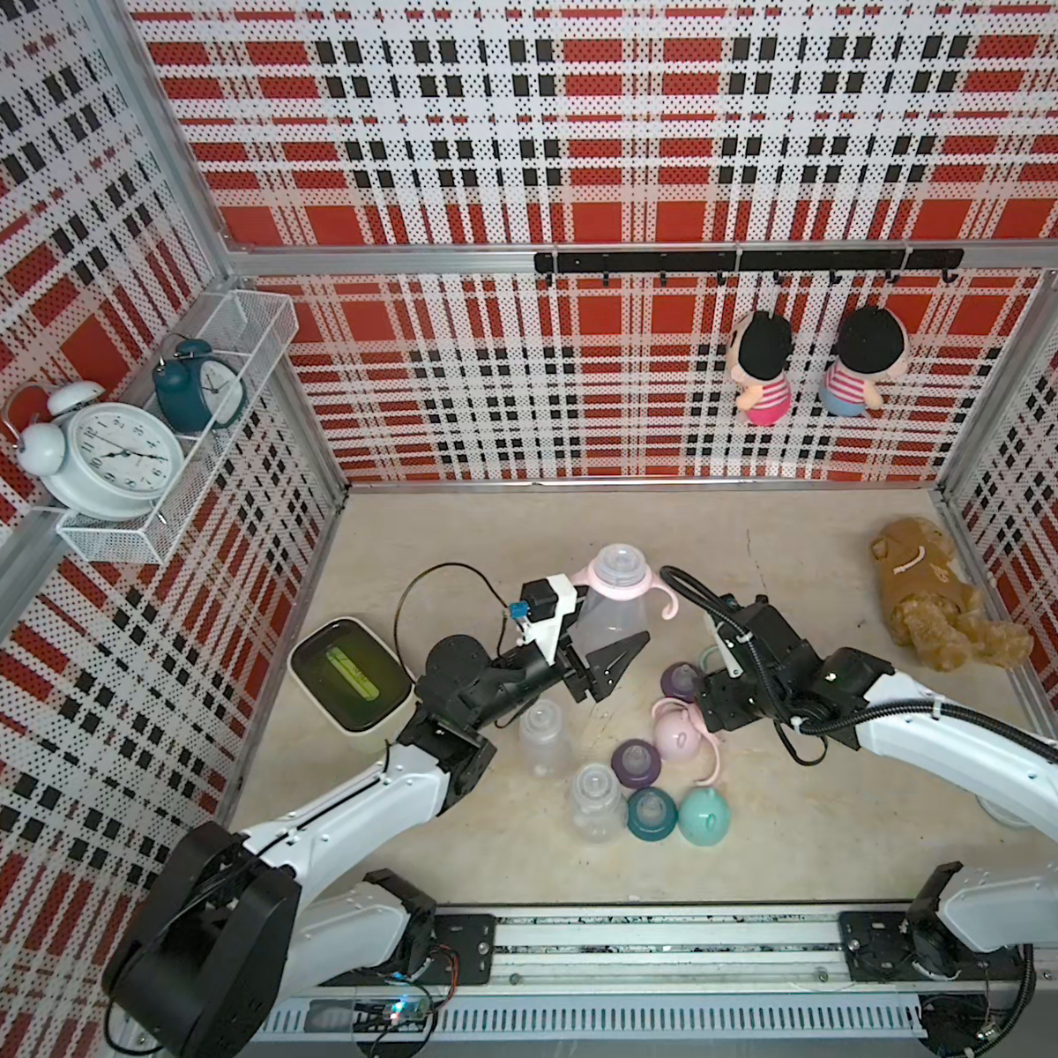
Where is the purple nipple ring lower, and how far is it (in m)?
(637, 762), 0.875 m
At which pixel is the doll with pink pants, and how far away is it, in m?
(759, 354), 0.965 m
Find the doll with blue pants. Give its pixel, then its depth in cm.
(872, 342), 93.7 cm
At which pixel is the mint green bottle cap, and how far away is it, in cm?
(704, 816), 80.7 cm
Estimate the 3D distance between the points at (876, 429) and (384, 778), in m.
1.029
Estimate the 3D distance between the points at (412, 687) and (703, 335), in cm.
70.2
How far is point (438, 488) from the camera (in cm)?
128.8
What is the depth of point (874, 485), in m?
1.277
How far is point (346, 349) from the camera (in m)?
1.051
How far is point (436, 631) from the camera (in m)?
1.038
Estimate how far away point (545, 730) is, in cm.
78.8
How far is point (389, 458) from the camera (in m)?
1.242
